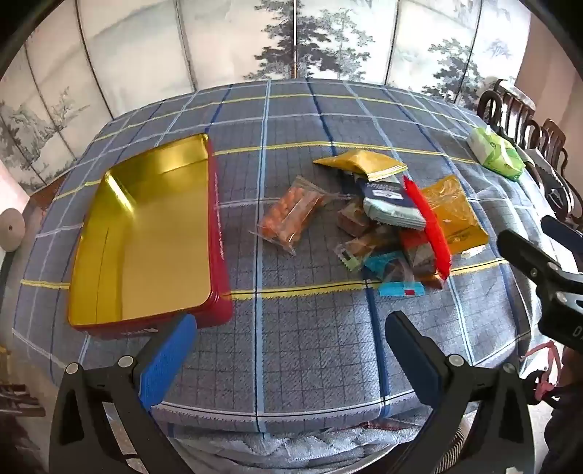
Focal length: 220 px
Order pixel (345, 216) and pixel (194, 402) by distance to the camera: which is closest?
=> pixel (194, 402)
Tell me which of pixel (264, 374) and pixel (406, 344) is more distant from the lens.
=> pixel (264, 374)
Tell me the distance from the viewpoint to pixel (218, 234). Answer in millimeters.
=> 195
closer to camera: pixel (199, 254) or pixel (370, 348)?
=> pixel (370, 348)
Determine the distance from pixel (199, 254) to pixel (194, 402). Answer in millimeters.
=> 144
